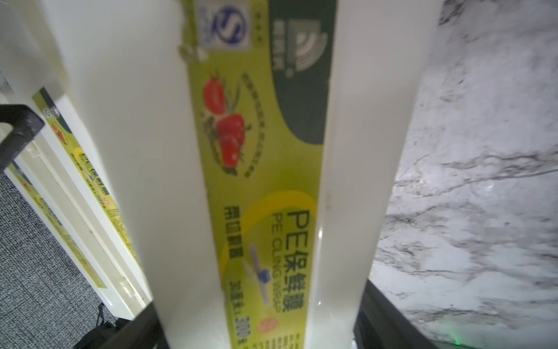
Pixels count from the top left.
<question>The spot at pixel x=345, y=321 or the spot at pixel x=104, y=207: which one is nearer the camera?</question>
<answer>The spot at pixel x=345, y=321.</answer>
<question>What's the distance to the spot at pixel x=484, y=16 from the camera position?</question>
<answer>125mm.</answer>
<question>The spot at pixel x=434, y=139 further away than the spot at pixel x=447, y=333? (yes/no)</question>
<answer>No.</answer>
